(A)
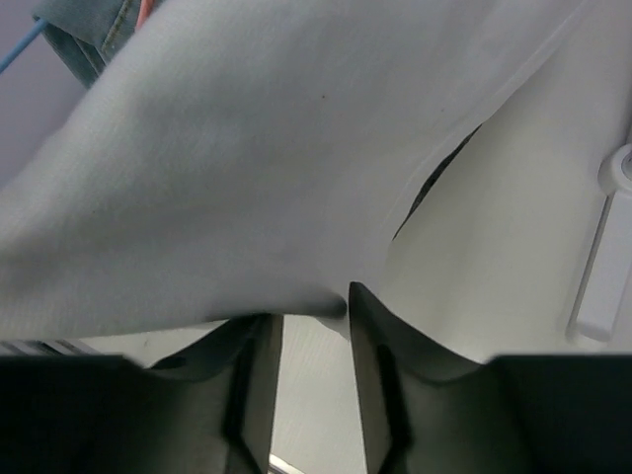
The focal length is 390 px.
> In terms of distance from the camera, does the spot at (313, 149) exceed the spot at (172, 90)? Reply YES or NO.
YES.
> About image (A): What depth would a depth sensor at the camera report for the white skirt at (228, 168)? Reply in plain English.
About 0.107m from the camera.
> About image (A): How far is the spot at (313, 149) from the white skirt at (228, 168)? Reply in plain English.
Around 0.035m.
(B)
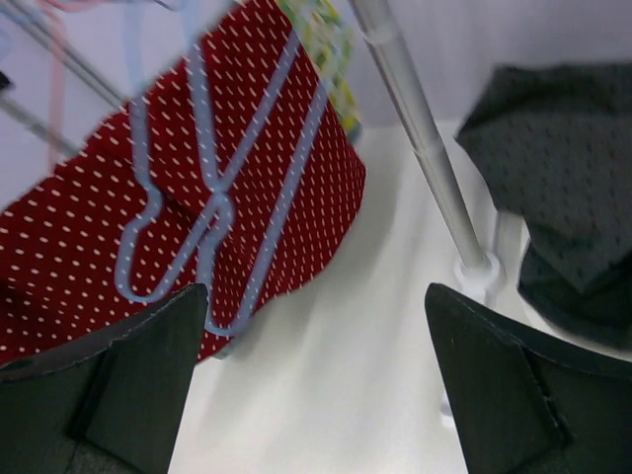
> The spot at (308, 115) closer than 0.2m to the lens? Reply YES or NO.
NO.
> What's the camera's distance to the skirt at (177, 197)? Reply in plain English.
The depth is 0.357m.
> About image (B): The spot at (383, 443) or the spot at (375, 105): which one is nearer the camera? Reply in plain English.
The nearer one is the spot at (383, 443).
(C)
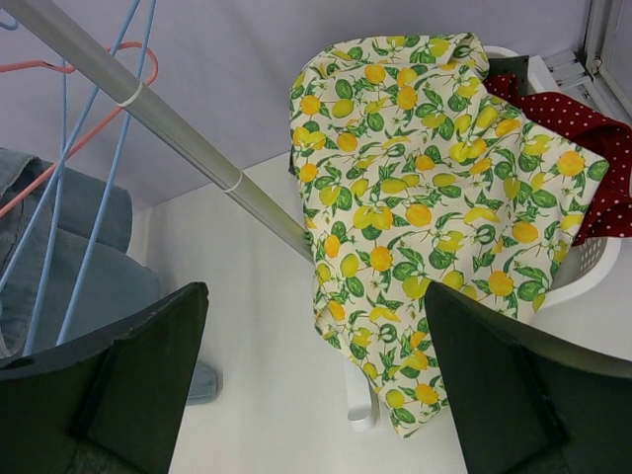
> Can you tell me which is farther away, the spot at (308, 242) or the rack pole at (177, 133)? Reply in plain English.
The spot at (308, 242) is further away.
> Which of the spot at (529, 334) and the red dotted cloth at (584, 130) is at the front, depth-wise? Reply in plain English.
Should be the spot at (529, 334).
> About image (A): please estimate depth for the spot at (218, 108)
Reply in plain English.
Estimated at 0.099m.
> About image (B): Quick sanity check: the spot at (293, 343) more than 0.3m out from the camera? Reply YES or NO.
YES.
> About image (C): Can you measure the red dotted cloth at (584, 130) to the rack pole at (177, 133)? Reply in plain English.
Around 0.379m, point to point.
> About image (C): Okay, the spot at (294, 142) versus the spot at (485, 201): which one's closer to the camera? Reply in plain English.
The spot at (485, 201), by the look of it.
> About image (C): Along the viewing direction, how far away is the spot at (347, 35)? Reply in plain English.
Somewhere near 0.512m.
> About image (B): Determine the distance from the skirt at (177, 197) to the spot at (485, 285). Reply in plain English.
Around 0.357m, point to point.
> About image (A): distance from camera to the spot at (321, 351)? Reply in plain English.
0.441m or so.
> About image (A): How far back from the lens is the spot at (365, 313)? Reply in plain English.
Around 0.111m.
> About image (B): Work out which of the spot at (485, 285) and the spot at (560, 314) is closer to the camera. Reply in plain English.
The spot at (560, 314).
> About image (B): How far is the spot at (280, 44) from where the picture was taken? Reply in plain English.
It's roughly 0.386m from the lens.
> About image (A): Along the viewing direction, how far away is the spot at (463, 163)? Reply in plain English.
I'd estimate 0.449m.
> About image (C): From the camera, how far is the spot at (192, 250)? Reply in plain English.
It's about 0.681m away.
